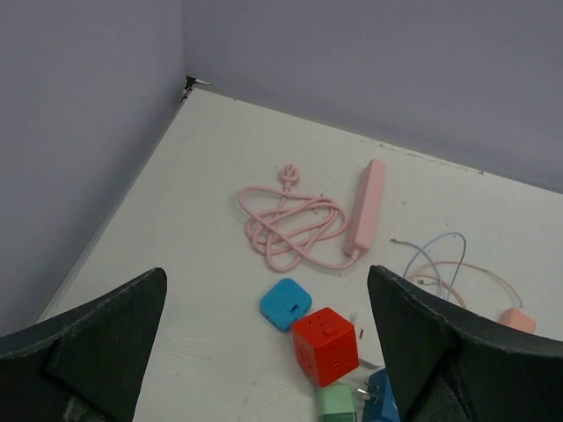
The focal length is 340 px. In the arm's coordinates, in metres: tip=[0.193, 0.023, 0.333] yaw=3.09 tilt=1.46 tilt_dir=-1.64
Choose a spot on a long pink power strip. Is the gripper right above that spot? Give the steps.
Long pink power strip: pixel (270, 242)
Going straight down, the gripper lands at: (228, 389)
Gap right in the image: about 0.046 m
Gap up in the image: about 0.209 m
Image right, in the arm's axes = (cos(yaw), sin(yaw)) = (cos(3.09), sin(3.09)) = (-0.999, 0.052)
Image up, in the arm's axes = (-sin(yaw), cos(yaw)) = (-0.052, -0.999)
Move = gap right * image right + gap up * image up = 0.046 * (-0.999, 0.052) + 0.209 * (-0.052, -0.999) = (-0.057, -0.206) m
Target = tip + move = (0.193, 0.023) + (-0.057, -0.206) = (0.136, -0.183) m
Length of the move = sqrt((-0.057)^2 + (-0.206)^2) = 0.214 m
Lined up (within 0.02 m)? 0.214 >= 0.02, so no
